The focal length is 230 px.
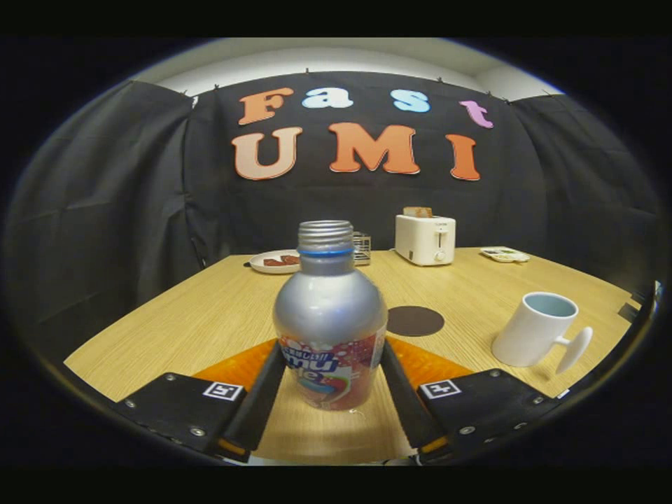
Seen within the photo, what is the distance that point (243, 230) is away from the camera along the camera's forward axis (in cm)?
80.4

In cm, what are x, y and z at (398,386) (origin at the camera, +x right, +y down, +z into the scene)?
(3.1, 7.3, 8.9)

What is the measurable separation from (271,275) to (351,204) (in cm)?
41.1

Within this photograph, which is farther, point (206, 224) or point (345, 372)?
point (206, 224)

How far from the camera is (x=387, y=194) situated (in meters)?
0.744

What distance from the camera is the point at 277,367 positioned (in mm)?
115

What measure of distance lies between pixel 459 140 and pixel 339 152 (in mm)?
459

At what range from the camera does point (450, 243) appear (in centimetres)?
53.7

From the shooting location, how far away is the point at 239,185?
2.455 ft

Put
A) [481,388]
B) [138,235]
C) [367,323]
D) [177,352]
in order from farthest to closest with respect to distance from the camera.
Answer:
1. [138,235]
2. [177,352]
3. [367,323]
4. [481,388]

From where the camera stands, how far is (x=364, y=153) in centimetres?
70.3

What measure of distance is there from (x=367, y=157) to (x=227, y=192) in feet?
1.708

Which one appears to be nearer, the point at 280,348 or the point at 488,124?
the point at 280,348

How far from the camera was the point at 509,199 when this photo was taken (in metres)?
0.718

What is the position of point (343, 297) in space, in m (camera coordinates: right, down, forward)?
(0.004, 0.025, 0.109)

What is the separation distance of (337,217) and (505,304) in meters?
0.602

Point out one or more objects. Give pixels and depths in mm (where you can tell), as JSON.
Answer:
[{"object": "small tray", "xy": [505, 255]}, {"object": "wooden table", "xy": [208, 315]}, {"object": "small wire rack", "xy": [362, 248]}, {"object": "dark round coaster", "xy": [415, 320], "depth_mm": 271}, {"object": "white cup", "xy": [535, 330]}, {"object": "plate", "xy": [260, 266]}]

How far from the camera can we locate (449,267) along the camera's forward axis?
50.5 cm
